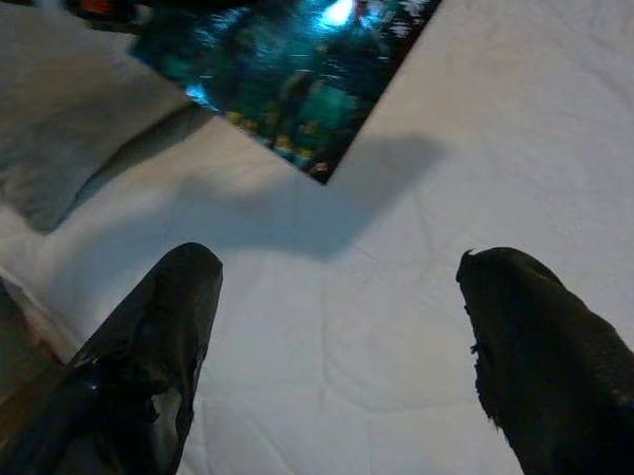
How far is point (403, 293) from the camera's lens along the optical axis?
295 mm

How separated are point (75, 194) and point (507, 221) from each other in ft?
1.231

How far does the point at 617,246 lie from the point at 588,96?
0.230 metres

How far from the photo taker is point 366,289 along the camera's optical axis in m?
0.298

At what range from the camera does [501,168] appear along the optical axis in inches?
15.09

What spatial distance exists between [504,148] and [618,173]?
9.7 centimetres

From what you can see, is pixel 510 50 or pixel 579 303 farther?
pixel 510 50

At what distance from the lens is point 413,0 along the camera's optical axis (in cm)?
23.5

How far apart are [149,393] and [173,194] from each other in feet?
1.056

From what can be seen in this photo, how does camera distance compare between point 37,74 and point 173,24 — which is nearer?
point 173,24

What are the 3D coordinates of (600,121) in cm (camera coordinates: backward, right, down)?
(-43.3, 28.8, -11.8)

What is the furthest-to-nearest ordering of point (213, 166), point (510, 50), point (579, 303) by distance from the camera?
point (510, 50), point (213, 166), point (579, 303)

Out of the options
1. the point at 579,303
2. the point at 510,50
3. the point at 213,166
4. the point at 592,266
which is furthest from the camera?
the point at 510,50

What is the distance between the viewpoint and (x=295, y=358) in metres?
0.268

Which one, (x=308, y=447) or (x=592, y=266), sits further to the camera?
(x=592, y=266)

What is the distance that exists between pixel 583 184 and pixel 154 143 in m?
0.392

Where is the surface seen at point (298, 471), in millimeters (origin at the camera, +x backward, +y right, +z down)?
(-236, -10, 129)

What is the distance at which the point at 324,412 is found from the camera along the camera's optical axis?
0.816 ft

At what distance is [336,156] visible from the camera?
0.836 ft

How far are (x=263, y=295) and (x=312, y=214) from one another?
0.083 m

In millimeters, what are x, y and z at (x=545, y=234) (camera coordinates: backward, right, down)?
(-329, 176, -2)

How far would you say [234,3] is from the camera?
0.773ft

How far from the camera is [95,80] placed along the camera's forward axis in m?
0.365
